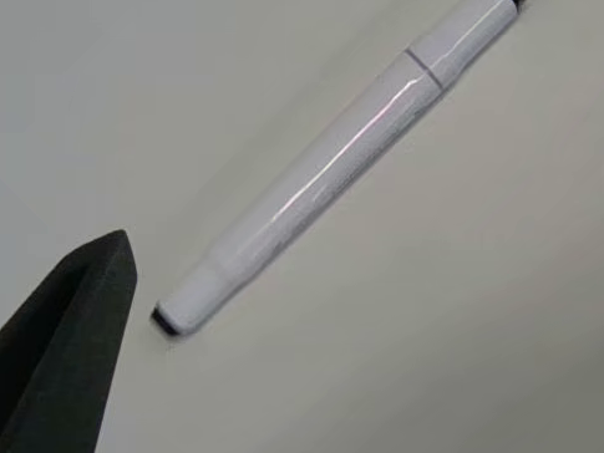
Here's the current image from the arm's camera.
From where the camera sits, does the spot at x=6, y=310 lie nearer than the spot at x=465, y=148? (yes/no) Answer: no
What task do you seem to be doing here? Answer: I seem to be reaching for a marker lying on a plain surface, perhaps to pick it up.
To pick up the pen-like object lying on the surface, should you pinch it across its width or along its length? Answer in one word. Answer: Width
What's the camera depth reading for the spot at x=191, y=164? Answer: 27.7 centimetres
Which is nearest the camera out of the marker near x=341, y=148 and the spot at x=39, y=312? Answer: the spot at x=39, y=312
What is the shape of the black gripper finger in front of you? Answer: Tapered, narrowing towards its tip
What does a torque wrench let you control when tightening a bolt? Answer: How much torque is applied
